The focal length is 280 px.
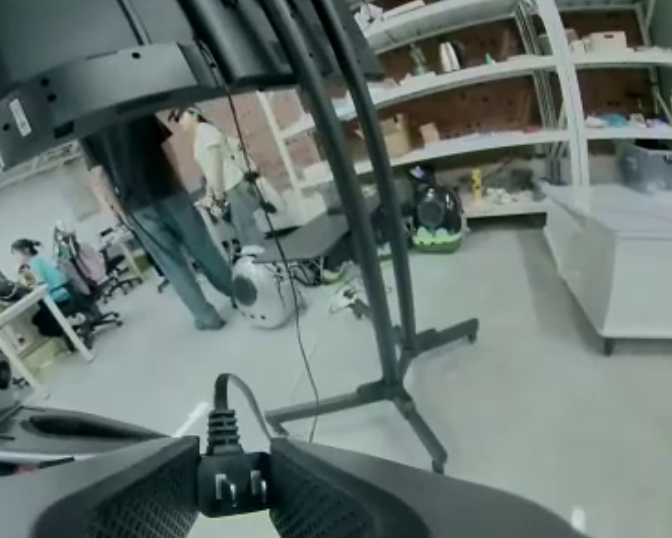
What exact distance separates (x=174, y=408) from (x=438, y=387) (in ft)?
3.724

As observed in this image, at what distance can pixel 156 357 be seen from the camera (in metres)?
1.509

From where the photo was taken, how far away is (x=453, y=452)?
0.735 m

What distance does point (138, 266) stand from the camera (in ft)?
12.963

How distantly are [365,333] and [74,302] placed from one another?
8.427 feet

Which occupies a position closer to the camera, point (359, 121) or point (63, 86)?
point (63, 86)

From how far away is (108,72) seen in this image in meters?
0.292

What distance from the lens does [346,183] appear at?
24.21 inches

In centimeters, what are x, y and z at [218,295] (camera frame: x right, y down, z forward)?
(-96.4, 21.3, 217.7)

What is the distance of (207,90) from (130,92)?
0.165 metres

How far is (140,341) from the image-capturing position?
1782 millimetres

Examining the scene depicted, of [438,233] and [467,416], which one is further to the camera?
[438,233]

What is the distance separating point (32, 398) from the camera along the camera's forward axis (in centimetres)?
123.7

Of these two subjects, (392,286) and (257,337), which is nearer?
(257,337)

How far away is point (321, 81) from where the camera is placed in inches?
21.07

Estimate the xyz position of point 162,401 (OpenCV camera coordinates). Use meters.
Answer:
(-0.838, 0.672, 1.107)

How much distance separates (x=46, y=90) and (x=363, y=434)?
1.131 m
